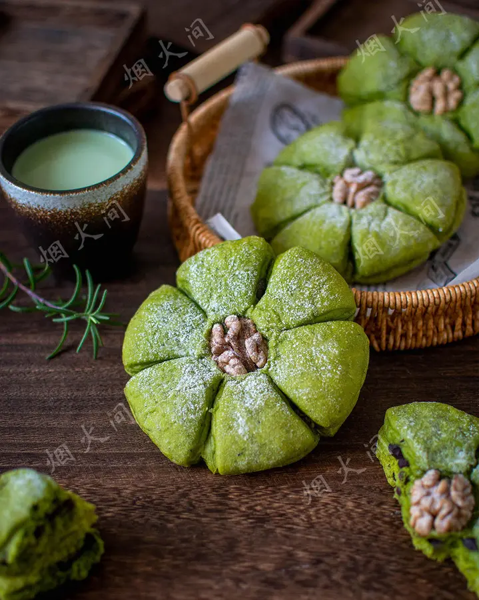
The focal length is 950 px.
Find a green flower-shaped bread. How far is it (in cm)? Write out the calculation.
Location: (245, 359)
Opposite edges: (137, 419), (353, 299)
Apparent size = √((353 − 137)² + (419 − 299)²) = 247 px
Real size ≈ 11.0 cm
Depth = focal length × real size / apparent size = 950 × 11.0 / 247 = 42.3 cm
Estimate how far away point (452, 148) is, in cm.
51.0
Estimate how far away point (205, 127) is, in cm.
56.0
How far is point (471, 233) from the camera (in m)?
0.510
